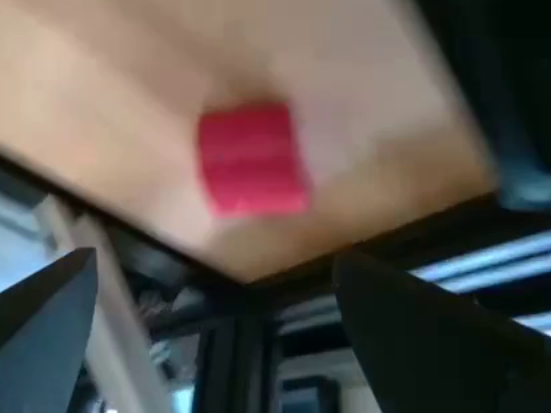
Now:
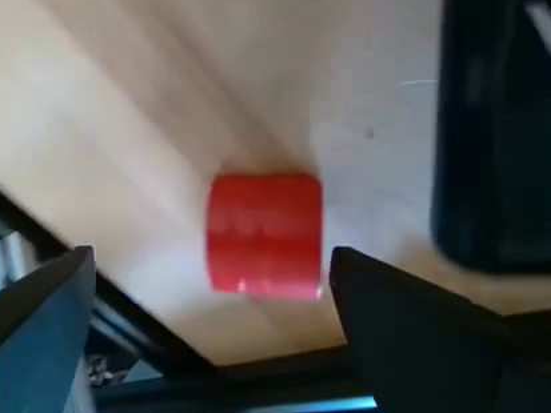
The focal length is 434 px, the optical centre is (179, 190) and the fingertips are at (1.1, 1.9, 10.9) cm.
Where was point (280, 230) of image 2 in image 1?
[260, 153]
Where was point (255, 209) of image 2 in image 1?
[237, 140]
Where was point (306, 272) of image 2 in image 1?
[292, 184]
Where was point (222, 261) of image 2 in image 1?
[221, 188]
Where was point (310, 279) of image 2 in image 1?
[297, 190]
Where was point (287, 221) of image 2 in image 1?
[265, 145]
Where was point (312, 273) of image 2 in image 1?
[297, 184]
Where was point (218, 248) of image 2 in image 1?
[215, 177]
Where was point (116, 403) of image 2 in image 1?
[170, 327]
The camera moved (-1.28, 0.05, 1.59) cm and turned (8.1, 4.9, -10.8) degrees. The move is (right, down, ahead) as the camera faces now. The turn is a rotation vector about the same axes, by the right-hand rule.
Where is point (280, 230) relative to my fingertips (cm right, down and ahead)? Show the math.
Same point in image 1: (260, 153)
Lens distortion: small
Corrected for the turn = (260, 153) rotated by (-8.1, -4.9, 10.8) degrees = (222, 226)
Disparity in x = 222 − 280 = -58 px
Pixels from centre = 222 − 179 = 43 px
Depth = (focal length × move right − pixels from centre × move ahead) / disparity = (434 × (-1.28) − 43 × 1.59) / (-58) = (-555.52 − 68.37) / (-58) = -623.89 / (-58) = 10.8 cm
Right of the camera = (x − centre x) × depth / focal length = (280 − 179) × 10.8 / 434 = 2.5 cm
Down from the camera = (y − centre y) × depth / focal length = (230 − 190) × 10.8 / 434 = 1.0 cm
Offset = (right, down, depth) − fingertips = (2.5, 1.0, 10.8) − (1.1, 1.9, 10.9) = (1.4, -0.9, -0.1) cm
Between the fingers? yes
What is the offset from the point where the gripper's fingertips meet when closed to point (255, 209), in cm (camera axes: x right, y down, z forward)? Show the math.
Same point in image 1: (237, 140)
Lens distortion: small
Corrected for the turn = (237, 140) rotated by (-8.1, -4.9, 10.8) degrees = (202, 210)
Disparity in x = 202 − 255 = -53 px
Pixels from centre = 202 − 179 = 23 px
Depth = (focal length × move right − pixels from centre × move ahead) / disparity = (434 × (-1.28) − 23 × 1.59) / (-53) = (-555.52 − 36.57) / (-53) = -592.09 / (-53) = 11.2 cm
Right of the camera = (x − centre x) × depth / focal length = (255 − 179) × 11.2 / 434 = 2.0 cm
Down from the camera = (y − centre y) × depth / focal length = (209 − 190) × 11.2 / 434 = 0.5 cm
Offset = (right, down, depth) − fingertips = (2.0, 0.5, 11.2) − (1.1, 1.9, 10.9) = (0.9, -1.4, 0.3) cm
Between the fingers? maybe
